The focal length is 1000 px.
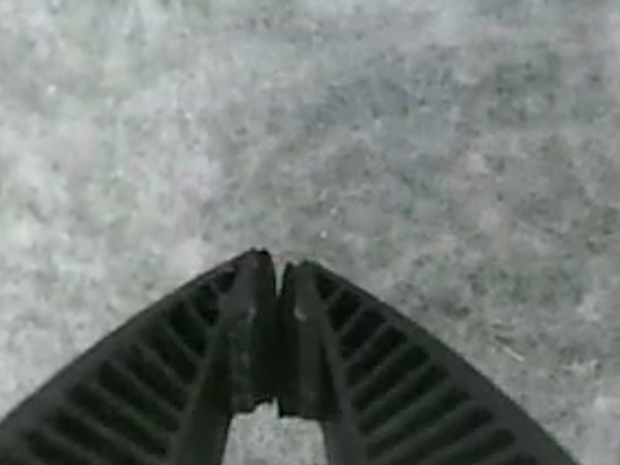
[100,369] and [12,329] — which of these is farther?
[12,329]

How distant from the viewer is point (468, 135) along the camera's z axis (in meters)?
0.139

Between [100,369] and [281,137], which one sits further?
[281,137]

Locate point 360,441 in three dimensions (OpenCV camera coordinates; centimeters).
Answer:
(0.5, 2.0, 10.0)

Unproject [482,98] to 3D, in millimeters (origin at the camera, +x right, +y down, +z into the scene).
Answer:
(24, -19, 138)

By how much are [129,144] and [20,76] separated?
1.7 centimetres

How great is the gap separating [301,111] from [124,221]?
2.9 centimetres

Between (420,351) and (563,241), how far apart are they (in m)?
0.040

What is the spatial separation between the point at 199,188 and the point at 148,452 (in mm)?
49

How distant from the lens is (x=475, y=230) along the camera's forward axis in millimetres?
142

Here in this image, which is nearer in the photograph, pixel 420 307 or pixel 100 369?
pixel 100 369

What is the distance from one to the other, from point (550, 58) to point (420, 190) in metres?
0.026

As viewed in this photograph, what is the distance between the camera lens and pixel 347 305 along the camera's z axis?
0.124 metres

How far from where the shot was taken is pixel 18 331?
143 mm

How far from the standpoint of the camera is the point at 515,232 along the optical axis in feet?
0.466

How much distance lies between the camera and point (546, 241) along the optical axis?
0.142m

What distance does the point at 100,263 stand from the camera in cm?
14.1

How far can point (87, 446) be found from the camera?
0.323ft

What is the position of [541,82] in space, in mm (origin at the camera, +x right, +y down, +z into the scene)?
(32, -21, 138)

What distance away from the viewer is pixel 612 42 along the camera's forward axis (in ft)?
0.448
